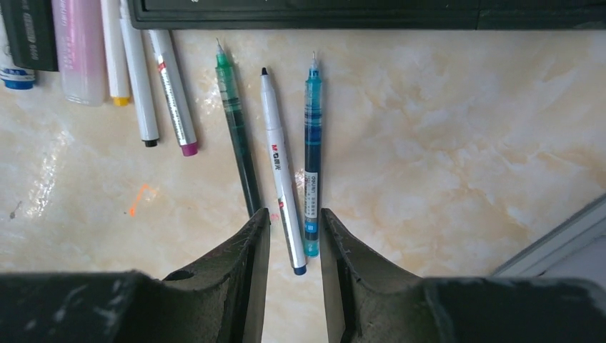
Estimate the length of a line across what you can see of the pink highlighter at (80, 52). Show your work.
True size: about 2.5 cm
Edge pixels: (58, 54), (103, 50)
Apparent size = sqrt((103 - 58)^2 + (54 - 50)^2) = 45 px
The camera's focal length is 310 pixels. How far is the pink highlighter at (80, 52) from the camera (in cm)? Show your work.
Depth = focal length * true size / apparent size = 310 * 2.5 / 45 = 17.2 cm
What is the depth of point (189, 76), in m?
0.18
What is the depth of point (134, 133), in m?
0.20
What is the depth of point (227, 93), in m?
0.17
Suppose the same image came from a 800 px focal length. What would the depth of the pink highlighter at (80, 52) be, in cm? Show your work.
Depth = focal length * true size / apparent size = 800 * 2.5 / 45 = 44.4 cm
